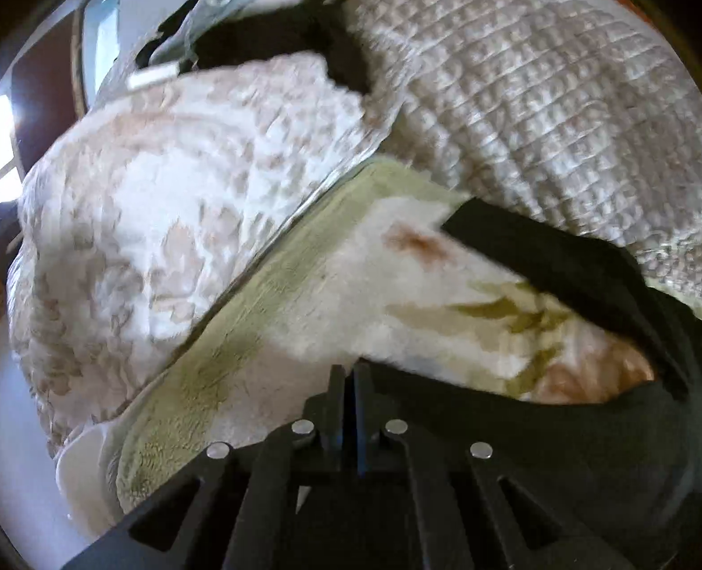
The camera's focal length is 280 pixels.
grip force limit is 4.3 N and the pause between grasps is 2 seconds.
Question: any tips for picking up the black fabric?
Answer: pinch a single edge gently and lift slowly so it doesn't drag the bedding along with it.

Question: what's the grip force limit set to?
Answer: the grip force limit is 4.3 N.

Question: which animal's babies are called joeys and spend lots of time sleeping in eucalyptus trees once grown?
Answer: the koala

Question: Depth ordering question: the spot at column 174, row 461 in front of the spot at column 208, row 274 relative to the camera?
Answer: yes

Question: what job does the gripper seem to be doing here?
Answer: handling a black cloth or garment on a bed

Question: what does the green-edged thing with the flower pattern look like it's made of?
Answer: it looks like a soft, fuzzy fabric, maybe fleece or plush.

